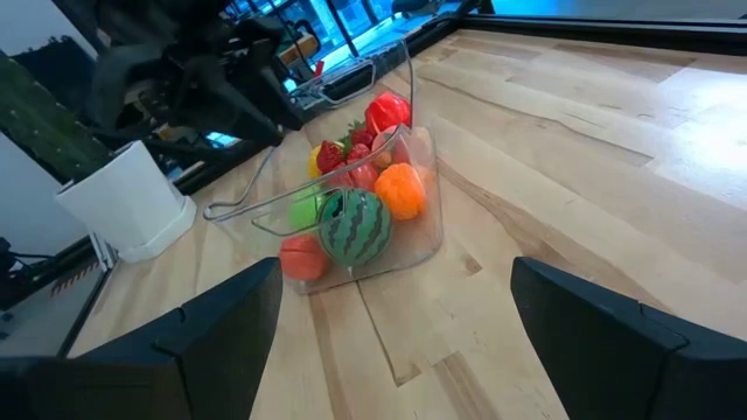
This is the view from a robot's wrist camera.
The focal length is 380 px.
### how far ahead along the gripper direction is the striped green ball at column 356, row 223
16.9cm

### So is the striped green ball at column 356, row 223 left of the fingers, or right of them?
Left

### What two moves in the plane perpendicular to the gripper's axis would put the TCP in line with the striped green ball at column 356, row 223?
2.3cm left, then 5.5cm down

